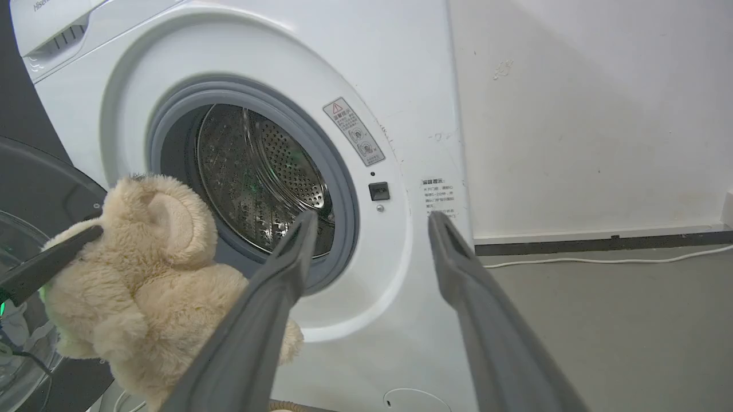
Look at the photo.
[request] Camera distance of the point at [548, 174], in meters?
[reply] 0.749 m
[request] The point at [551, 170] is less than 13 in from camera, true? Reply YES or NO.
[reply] NO
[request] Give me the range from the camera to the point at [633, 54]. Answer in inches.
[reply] 23.1 in
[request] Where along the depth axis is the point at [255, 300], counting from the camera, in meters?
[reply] 0.071 m
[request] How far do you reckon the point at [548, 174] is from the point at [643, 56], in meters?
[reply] 0.319 m
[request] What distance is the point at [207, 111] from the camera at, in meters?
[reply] 0.445 m
